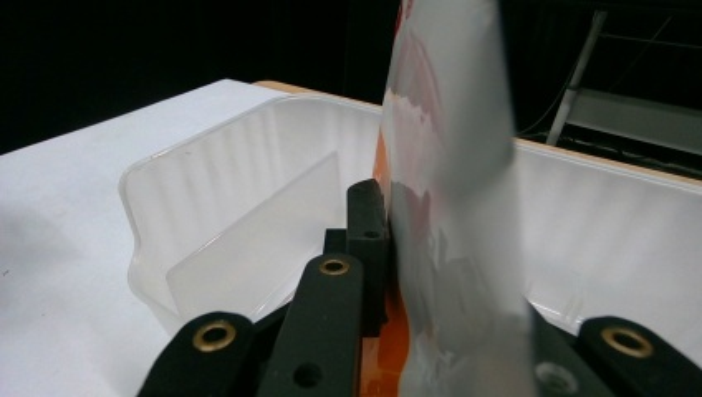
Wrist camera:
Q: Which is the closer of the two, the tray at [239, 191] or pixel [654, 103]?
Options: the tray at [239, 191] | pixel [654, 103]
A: the tray at [239, 191]
